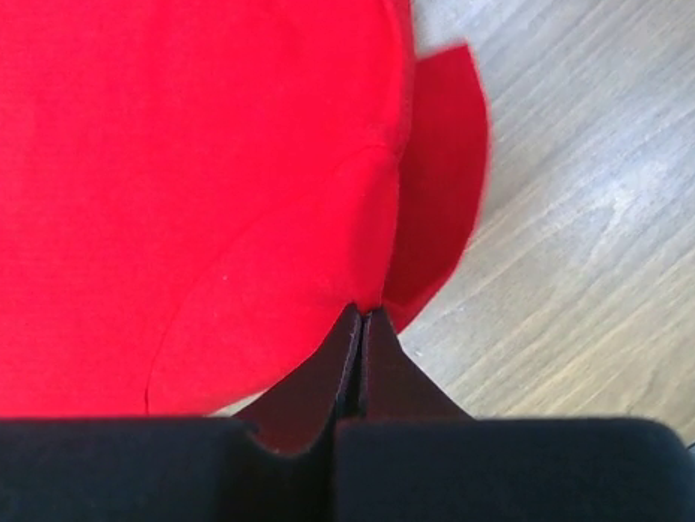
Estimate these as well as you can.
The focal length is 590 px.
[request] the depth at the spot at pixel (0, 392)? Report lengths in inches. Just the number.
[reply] 12.7
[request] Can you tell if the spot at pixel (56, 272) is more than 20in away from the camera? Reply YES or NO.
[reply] NO.
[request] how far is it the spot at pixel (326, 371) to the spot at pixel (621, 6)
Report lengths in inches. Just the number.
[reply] 8.4
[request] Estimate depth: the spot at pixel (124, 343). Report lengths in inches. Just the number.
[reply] 11.9
